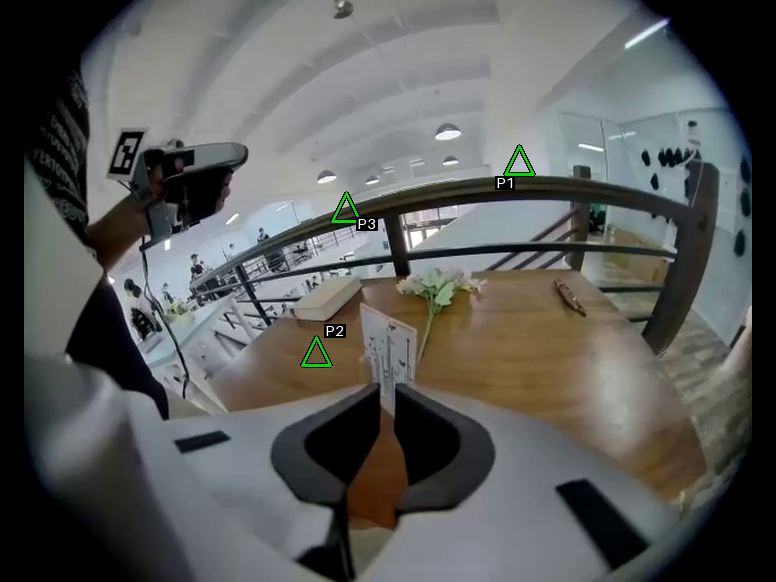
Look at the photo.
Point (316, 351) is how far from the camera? 364 mm
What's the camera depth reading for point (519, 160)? 2273 mm
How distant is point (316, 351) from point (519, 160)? 4255 mm
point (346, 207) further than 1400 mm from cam no
